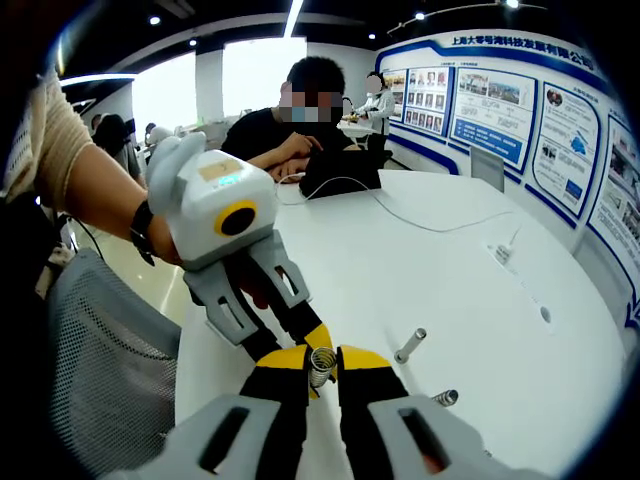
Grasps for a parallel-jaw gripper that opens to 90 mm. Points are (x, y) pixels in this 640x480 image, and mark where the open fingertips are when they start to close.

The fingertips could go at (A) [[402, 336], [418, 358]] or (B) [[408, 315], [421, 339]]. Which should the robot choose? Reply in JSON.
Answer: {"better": "A", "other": "slips"}

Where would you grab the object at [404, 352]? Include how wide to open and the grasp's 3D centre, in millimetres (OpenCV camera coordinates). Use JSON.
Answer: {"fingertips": [[403, 334], [417, 360]], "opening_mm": 35, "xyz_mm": [89, 103, 187]}

